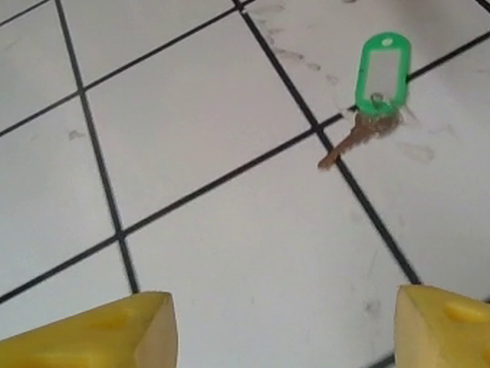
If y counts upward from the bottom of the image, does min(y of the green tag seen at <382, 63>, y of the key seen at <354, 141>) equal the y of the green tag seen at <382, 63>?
No.
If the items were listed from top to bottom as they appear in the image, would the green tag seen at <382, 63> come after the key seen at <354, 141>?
No.
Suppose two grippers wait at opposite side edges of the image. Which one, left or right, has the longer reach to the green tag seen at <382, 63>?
Left.
